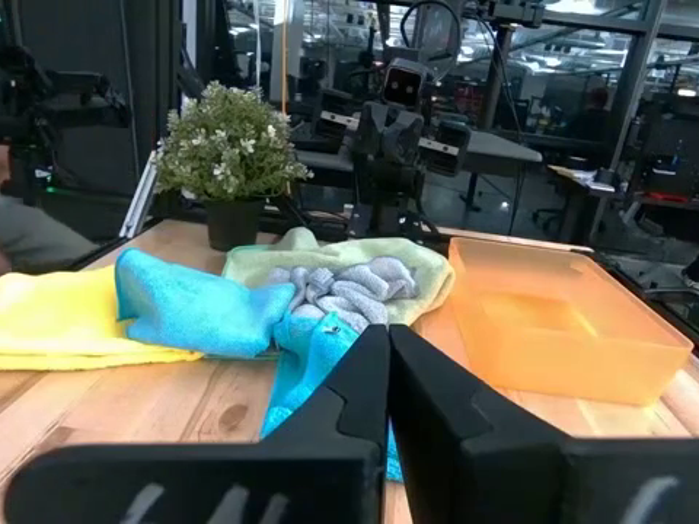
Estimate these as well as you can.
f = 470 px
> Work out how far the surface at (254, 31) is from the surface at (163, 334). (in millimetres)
3672 millimetres
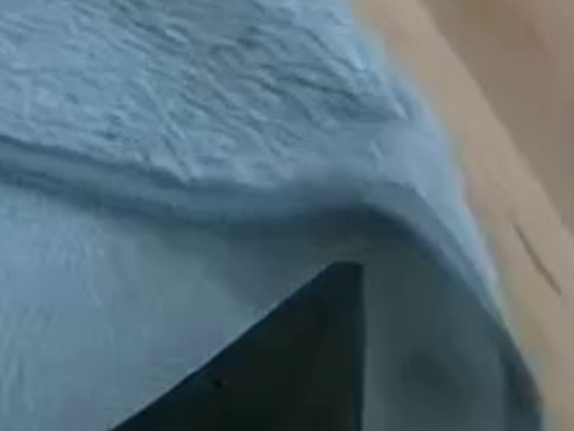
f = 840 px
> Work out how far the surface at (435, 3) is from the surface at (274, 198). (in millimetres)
45 millimetres
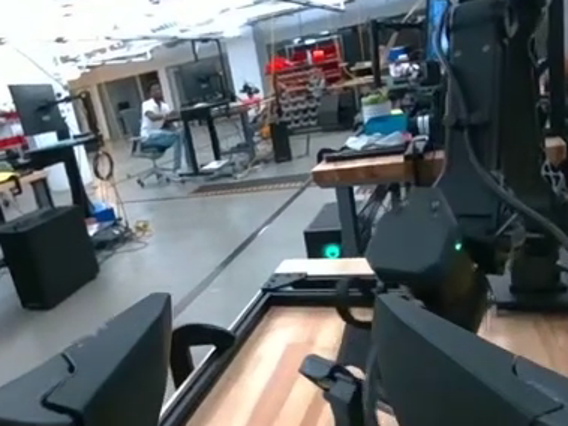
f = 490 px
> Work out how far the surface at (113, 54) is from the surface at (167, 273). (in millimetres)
3232 millimetres
